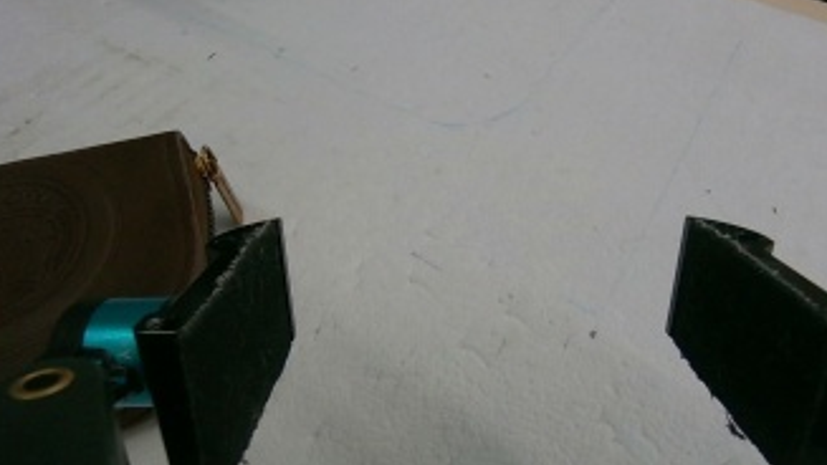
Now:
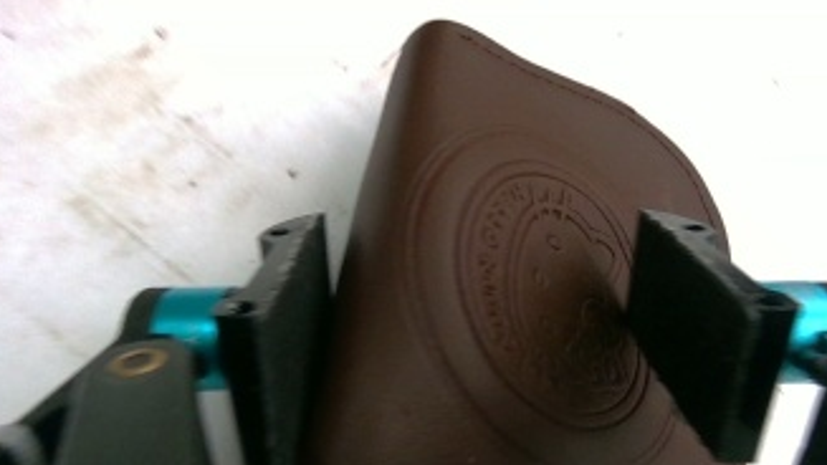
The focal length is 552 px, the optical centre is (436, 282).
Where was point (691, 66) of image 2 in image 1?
[412, 76]
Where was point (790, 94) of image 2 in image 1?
[501, 79]
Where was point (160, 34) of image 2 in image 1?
[28, 122]
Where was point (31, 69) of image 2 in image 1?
out of view
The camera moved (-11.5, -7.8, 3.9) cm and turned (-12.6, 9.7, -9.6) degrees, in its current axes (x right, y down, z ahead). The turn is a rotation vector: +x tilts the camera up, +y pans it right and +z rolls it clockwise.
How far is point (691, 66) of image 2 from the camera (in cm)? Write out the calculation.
Same point in image 1: (412, 76)
Lens distortion: small
Without the rotation = (412, 76) rotated by (12.6, -9.7, 9.6) degrees = (359, -92)
Disparity in x = 359 - 691 = -332 px
Pixels from centre = 359 - 436 = -77 px
Depth = (focal length · move right - pixels from centre · move ahead) / disparity = (552 · (-11.5) - (-77) · 3.9) / (-332) = (-6348 - (-300.3)) / (-332) = -6047.7 / (-332) = 18.2 cm
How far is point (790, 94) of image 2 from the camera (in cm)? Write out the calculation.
Same point in image 1: (501, 79)
Lens distortion: small
Without the rotation = (501, 79) rotated by (12.6, -9.7, 9.6) degrees = (456, -62)
Disparity in x = 456 - 790 = -334 px
Pixels from centre = 456 - 436 = 20 px
Depth = (focal length · move right - pixels from centre · move ahead) / disparity = (552 · (-11.5) - 20 · 3.9) / (-334) = (-6348 - 78) / (-334) = -6426 / (-334) = 19.2 cm
